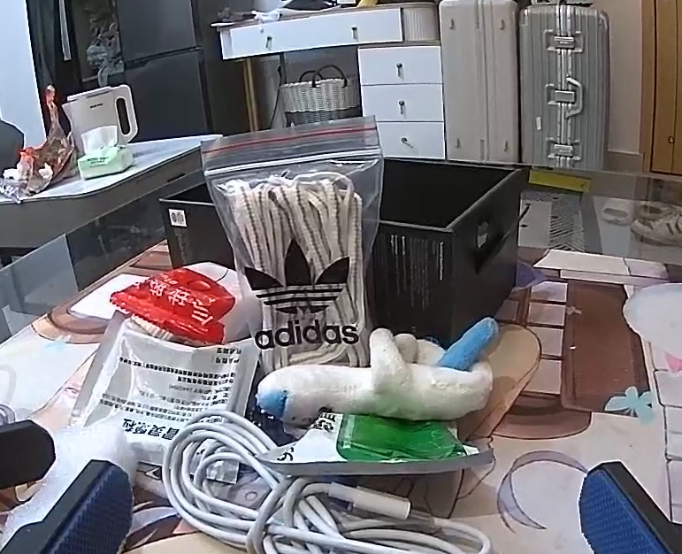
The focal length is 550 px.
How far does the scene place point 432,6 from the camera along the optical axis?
1.973 m

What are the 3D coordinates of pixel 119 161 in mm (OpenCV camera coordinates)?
(-558, -298, 1274)

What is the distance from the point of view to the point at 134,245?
1.597ft

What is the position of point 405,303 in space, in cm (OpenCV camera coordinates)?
(2.8, 1.2, 23.5)

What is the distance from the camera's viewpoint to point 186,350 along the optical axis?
8.99 inches

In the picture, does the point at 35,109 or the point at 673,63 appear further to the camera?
the point at 35,109

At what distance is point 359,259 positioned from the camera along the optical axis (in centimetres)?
21.6

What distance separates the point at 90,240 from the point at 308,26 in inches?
75.43

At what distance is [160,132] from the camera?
256.5 centimetres

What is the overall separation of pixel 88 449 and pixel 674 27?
2.677 meters

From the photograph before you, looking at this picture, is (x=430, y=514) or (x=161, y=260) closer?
(x=430, y=514)

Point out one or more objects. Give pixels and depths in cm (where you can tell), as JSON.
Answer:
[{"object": "white pouch", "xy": [172, 386], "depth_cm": 22.6}, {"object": "black box", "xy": [445, 244], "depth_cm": 21.9}, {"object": "green packet", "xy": [397, 439], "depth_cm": 17.0}, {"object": "coiled white cable", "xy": [349, 518]}, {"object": "red packet", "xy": [177, 302], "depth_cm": 23.4}]

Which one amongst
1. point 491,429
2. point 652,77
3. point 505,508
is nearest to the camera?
point 505,508

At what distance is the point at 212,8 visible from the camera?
2.320 m

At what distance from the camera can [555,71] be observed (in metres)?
1.827

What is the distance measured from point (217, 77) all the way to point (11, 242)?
4.680 feet

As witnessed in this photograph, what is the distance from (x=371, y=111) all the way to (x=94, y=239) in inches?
73.31

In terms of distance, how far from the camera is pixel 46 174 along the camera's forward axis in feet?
4.336
